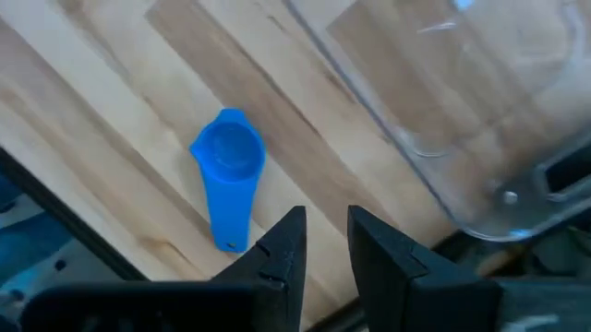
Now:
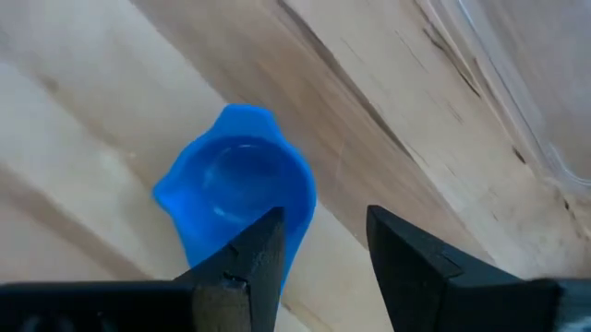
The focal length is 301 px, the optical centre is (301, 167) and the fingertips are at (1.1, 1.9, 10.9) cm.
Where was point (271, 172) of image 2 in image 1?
[244, 141]
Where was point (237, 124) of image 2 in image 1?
[226, 115]
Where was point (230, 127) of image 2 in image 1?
[225, 119]
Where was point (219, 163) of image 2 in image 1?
[219, 136]
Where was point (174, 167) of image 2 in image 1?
[199, 138]
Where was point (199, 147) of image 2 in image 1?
[210, 128]
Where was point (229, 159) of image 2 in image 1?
[223, 134]
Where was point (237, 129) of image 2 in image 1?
[229, 120]
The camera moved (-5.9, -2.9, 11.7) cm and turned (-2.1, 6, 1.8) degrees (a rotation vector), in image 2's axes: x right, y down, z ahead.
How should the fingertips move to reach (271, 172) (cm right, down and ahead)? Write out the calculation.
Same point in image 1: (244, 141)
Lens distortion: small
Corrected for the turn = (244, 141) rotated by (2.1, -6, -1.8) degrees = (209, 131)
Shift in x = 209 - 271 = -62 px
Pixels from centre = 209 - 301 = -92 px
Depth = (focal length * move right - pixels from centre * move ahead) / shift = (301 * (-5.9) - (-92) * 11.7) / (-62) = (-1775.9 - (-1076.4)) / (-62) = -699.5 / (-62) = 11.3 cm
Right of the camera = (x - centre x) * depth / focal length = (271 - 301) * 11.3 / 301 = -1.1 cm
Down from the camera = (y - centre y) * depth / focal length = (172 - 167) * 11.3 / 301 = 0.2 cm
Offset = (right, down, depth) - fingertips = (-1.1, 0.2, 11.3) - (1.1, 1.9, 10.9) = (-2.2, -1.7, 0.4) cm
Would the fingertips close on that exact spot? maybe
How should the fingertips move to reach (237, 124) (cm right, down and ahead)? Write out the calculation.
Same point in image 1: (226, 115)
Lens distortion: small
Corrected for the turn = (226, 115) rotated by (2.1, -6, -1.8) degrees = (189, 105)
Shift in x = 189 - 237 = -48 px
Pixels from centre = 189 - 301 = -112 px
Depth = (focal length * move right - pixels from centre * move ahead) / shift = (301 * (-5.9) - (-112) * 11.7) / (-48) = (-1775.9 - (-1310.4)) / (-48) = -465.5 / (-48) = 9.7 cm
Right of the camera = (x - centre x) * depth / focal length = (237 - 301) * 9.7 / 301 = -2.1 cm
Down from the camera = (y - centre y) * depth / focal length = (124 - 167) * 9.7 / 301 = -1.4 cm
Offset = (right, down, depth) - fingertips = (-2.1, -1.4, 9.7) - (1.1, 1.9, 10.9) = (-3.2, -3.3, -1.2) cm
Would the fingertips close on that exact spot? no
